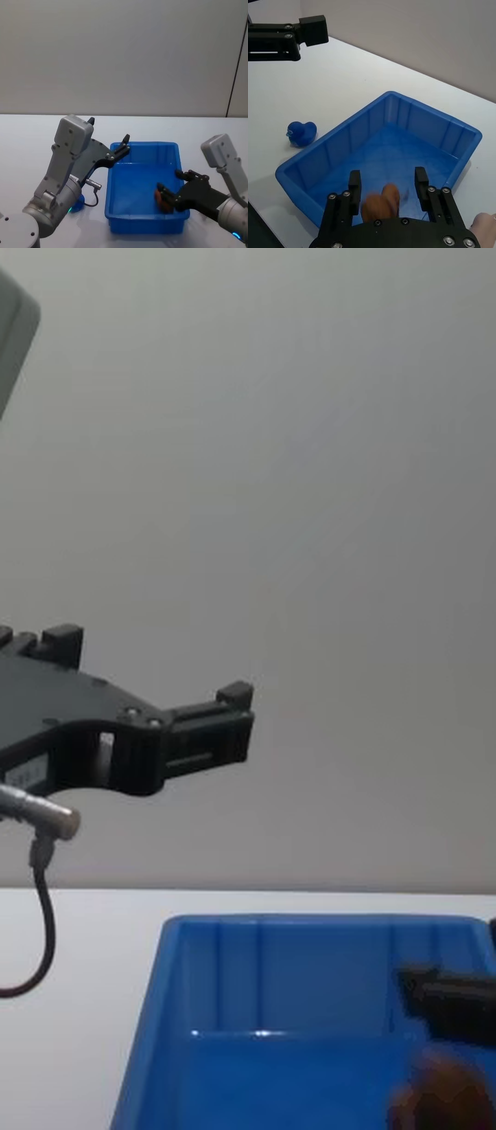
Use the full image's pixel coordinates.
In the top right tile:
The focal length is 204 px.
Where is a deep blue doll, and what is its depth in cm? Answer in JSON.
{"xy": [300, 133], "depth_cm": 34.4}
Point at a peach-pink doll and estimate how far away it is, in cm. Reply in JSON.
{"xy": [484, 227], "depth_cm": 22.9}
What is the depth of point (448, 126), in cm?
33.2
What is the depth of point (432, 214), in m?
0.133
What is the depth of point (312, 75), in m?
0.545
